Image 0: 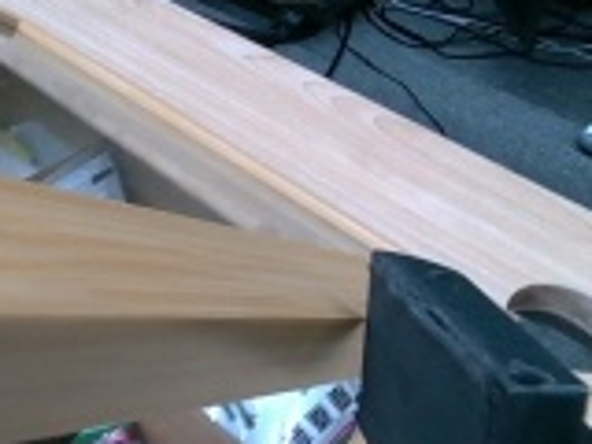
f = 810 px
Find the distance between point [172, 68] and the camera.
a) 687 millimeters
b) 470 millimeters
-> b
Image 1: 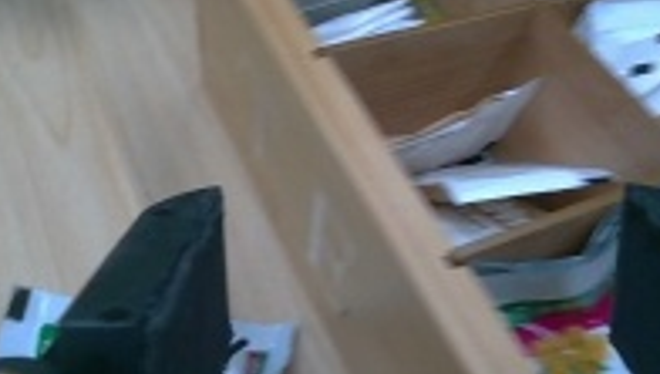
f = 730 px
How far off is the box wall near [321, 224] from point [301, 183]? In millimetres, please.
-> 14 millimeters
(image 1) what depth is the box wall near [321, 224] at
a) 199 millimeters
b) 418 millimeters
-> a
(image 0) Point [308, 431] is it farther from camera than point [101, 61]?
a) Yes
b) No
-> b
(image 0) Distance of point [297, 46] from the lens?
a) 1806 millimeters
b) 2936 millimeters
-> a
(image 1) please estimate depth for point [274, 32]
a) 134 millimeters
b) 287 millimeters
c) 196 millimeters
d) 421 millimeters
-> c
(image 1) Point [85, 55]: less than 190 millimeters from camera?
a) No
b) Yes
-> a
